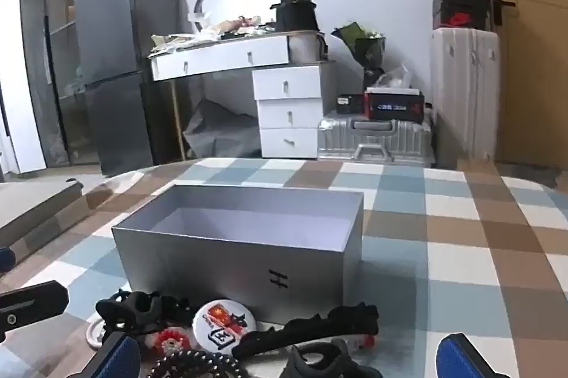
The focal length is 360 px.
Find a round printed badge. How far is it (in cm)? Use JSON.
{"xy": [220, 326], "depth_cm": 22.6}
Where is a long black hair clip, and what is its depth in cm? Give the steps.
Location: (309, 329)
Endpoints: (236, 344), (379, 316)
Apparent size = √((379 - 236)² + (344 - 316)²) = 146 px
Physical size ≈ 9.0 cm
Distance from the camera = focal length · physical size / apparent size = 360 · 9.0 / 146 = 22.2 cm
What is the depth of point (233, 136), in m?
1.872
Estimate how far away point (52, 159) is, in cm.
236.8
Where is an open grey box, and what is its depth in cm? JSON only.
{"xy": [240, 260], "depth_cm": 22.6}
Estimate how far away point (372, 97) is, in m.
1.294
